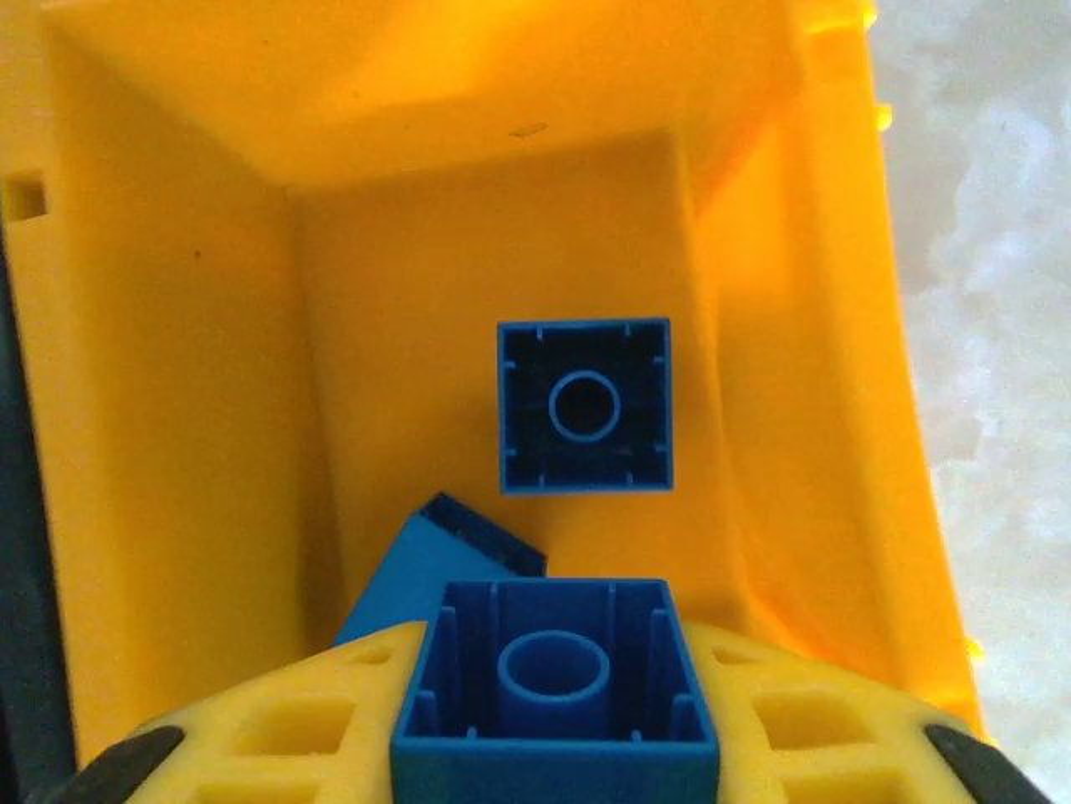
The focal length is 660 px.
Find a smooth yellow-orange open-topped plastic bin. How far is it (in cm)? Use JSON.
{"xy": [285, 208], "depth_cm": 15.2}
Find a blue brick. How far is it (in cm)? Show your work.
Position in the image: (586, 389)
Edge pixels: (583, 322), (587, 491)
Apparent span = sqrt((587 - 583)**2 + (491 - 322)**2) = 169 px
Real span ~ 3.1 cm
Distance from the camera = focal length * real span / apparent span = 660 * 3.1 / 169 = 12.1 cm
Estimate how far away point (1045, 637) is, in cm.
15.8
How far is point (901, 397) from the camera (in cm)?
8.7
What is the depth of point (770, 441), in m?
0.13
